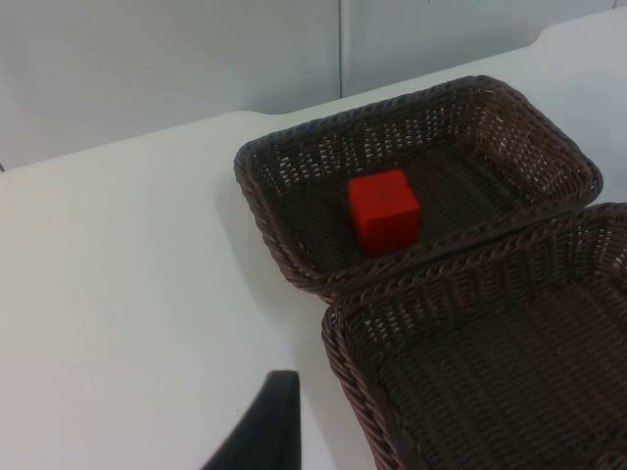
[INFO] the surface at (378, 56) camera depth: 73.2 centimeters
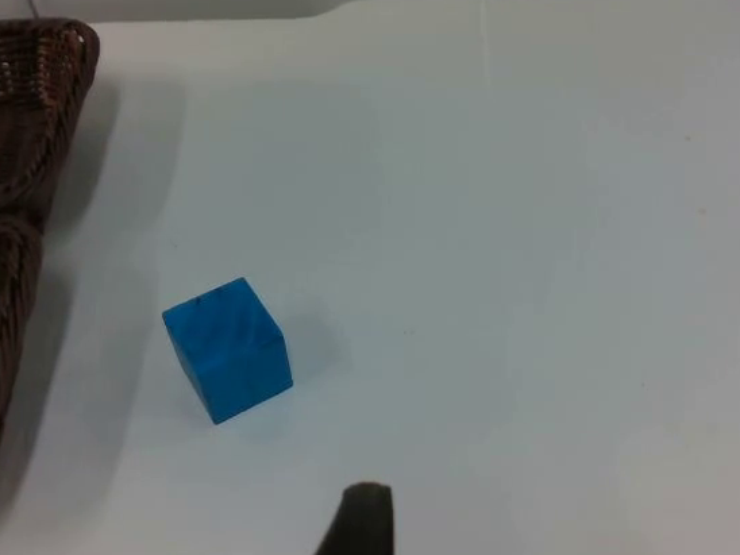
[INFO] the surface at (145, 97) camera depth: 65.2 centimeters
